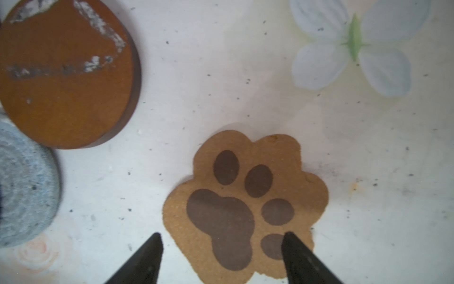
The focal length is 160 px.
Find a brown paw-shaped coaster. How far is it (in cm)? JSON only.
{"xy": [249, 197], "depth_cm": 12.1}
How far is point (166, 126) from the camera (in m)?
0.127
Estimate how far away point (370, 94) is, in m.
0.120
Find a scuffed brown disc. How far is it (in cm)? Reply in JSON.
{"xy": [70, 65], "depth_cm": 11.9}
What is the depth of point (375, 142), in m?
0.122
